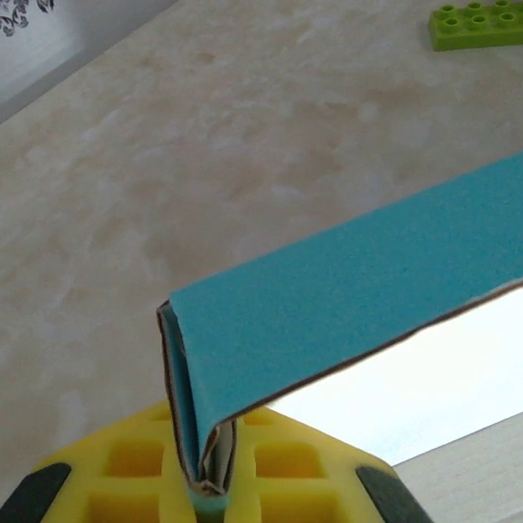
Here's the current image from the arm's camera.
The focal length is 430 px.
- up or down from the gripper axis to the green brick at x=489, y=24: up
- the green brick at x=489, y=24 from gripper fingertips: 31.6cm
